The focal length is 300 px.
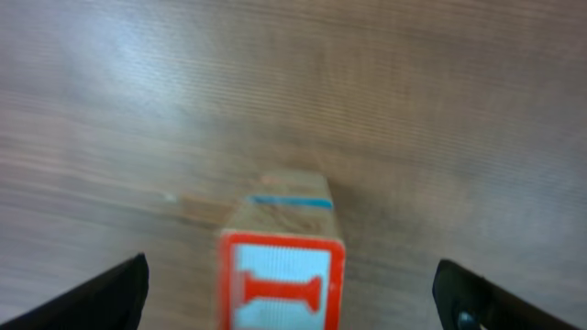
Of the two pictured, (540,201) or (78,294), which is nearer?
(78,294)

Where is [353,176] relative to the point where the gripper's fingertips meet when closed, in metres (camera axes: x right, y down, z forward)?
(0.033, -0.028, 0.062)

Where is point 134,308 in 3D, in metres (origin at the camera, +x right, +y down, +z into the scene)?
(-0.046, 0.042, 0.086)

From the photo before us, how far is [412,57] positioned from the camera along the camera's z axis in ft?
0.484

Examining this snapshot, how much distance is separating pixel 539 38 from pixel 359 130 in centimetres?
9.6

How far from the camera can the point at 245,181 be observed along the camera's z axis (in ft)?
0.532

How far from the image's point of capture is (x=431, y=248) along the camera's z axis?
160 mm

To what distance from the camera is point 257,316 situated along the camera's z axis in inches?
2.85

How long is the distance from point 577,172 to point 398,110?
0.096 m

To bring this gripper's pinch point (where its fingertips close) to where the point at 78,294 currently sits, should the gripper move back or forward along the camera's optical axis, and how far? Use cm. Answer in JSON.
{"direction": "back", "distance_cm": 2.8}

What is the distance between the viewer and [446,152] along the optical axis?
0.152 metres

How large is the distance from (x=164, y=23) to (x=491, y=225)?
0.662 ft

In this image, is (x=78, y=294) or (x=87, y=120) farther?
(x=87, y=120)

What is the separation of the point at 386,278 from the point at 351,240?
2.9 centimetres

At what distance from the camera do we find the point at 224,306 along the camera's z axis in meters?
0.072

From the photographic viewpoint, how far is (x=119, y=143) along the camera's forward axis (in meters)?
0.164

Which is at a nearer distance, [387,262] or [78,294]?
[78,294]

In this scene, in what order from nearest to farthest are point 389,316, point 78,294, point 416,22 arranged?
point 78,294 → point 416,22 → point 389,316

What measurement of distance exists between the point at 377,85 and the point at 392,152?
3.5 cm

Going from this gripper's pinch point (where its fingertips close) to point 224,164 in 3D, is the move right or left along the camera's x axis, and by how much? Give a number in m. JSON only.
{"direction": "left", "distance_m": 0.036}

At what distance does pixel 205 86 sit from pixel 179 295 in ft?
0.397

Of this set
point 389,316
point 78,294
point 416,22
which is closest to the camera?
point 78,294

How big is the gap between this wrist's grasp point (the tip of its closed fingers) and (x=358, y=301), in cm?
9.1

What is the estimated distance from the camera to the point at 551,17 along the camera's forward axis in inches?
5.55

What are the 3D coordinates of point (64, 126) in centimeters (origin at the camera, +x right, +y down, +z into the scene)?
(-12.6, -2.1, 16.5)

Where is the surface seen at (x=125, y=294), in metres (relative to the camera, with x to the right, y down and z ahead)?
(-0.046, 0.036, 0.082)

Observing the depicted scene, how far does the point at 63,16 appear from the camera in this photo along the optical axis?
157 millimetres
